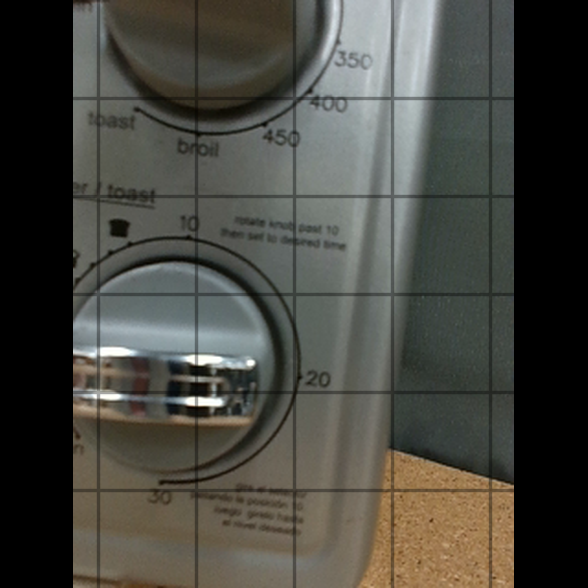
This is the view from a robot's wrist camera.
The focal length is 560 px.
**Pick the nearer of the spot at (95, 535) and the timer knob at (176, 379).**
the timer knob at (176, 379)

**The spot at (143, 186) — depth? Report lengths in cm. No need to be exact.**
roughly 10 cm

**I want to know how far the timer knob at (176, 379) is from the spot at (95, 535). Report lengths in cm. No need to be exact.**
roughly 4 cm

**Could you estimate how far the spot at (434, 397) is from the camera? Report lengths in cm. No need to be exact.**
roughly 37 cm

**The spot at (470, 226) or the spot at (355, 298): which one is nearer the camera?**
the spot at (355, 298)

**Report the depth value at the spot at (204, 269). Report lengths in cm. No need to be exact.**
roughly 10 cm

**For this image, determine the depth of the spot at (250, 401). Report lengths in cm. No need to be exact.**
roughly 8 cm

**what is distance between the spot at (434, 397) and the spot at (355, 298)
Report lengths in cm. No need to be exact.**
roughly 29 cm

